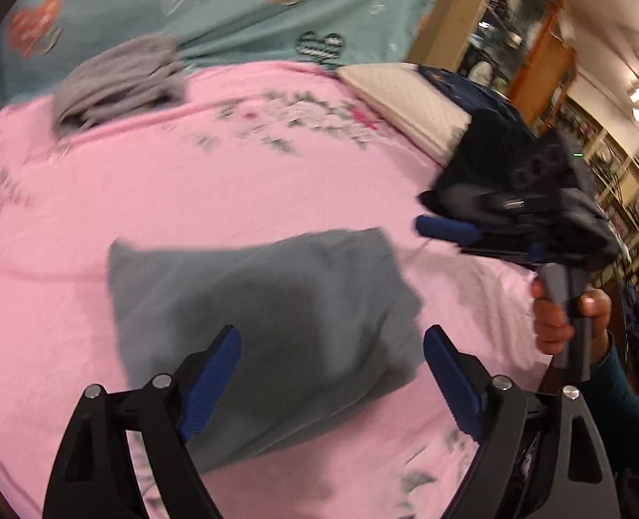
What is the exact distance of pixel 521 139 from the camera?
35.7 cm

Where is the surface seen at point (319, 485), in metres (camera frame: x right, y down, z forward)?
(-0.002, 0.145, 0.127)

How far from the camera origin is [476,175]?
0.385 meters

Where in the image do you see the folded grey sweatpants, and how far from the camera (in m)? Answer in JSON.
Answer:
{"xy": [260, 319], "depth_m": 0.179}

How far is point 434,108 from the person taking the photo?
1.667 ft

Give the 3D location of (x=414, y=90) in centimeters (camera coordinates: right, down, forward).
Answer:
(22.1, -40.2, 52.1)

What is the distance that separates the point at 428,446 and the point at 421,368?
0.222 feet

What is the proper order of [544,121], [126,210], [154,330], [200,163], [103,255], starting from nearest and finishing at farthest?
[154,330]
[103,255]
[126,210]
[200,163]
[544,121]

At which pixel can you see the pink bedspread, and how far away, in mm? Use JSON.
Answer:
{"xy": [226, 187], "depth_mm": 285}

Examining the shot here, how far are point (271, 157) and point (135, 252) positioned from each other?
0.722 feet

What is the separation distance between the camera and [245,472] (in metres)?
0.124

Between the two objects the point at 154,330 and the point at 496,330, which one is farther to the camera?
the point at 496,330

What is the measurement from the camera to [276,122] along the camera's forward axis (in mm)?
396

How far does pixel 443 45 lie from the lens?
0.714 m

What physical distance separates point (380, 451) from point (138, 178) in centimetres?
35.6

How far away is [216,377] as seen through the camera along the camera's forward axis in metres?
0.089

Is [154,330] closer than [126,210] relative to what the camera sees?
Yes

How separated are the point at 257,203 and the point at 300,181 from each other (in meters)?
0.071

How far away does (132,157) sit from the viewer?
10.42 inches
